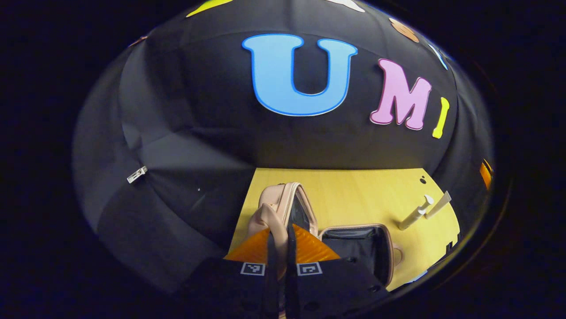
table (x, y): (353,195)
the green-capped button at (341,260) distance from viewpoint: can't see any green-capped button
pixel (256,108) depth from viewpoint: 40.3cm
